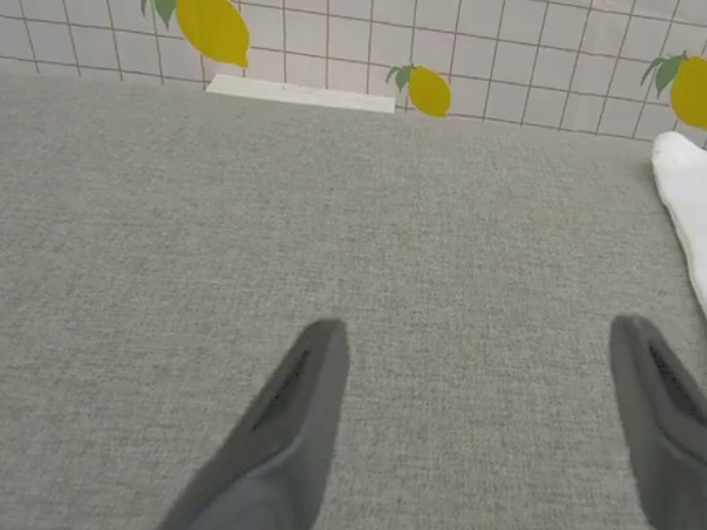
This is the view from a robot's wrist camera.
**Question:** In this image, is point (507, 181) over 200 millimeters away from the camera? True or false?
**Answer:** True

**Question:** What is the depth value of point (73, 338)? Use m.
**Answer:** 0.197 meters, roughly.

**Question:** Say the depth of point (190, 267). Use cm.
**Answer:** About 22.2 centimeters.

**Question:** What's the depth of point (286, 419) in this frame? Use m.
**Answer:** It's about 0.090 meters away.

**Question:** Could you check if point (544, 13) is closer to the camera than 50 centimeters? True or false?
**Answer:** False

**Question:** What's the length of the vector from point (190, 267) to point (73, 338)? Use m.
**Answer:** My estimate is 0.041 meters.

